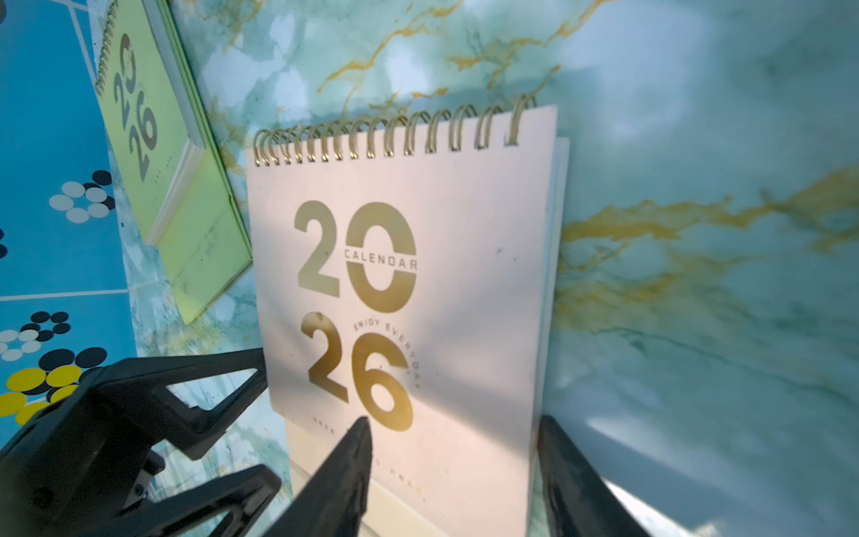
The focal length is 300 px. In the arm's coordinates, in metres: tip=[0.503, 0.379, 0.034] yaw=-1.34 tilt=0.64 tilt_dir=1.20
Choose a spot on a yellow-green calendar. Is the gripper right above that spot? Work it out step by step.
Yellow-green calendar: pixel (153, 140)
Spot straight below the gripper: (455, 425)
Error right in the picture ~ -0.260 m
Error up in the picture ~ 0.120 m
Picture right, in the arm's axes = (cos(yaw), sin(yaw)) = (cos(-1.34), sin(-1.34)) = (0.229, -0.973)
Picture up, in the arm's axes = (-sin(yaw), cos(yaw)) = (0.973, 0.229)
Move = error right * picture right + error up * picture up = -0.260 * (0.229, -0.973) + 0.120 * (0.973, 0.229) = (0.057, 0.280) m
Goal = tip + move = (0.503, 0.379) + (0.057, 0.280) = (0.560, 0.659) m
Length of the move = sqrt(0.057**2 + 0.280**2) = 0.286 m
Lined up (within 0.02 m)? 0.286 >= 0.02, so no
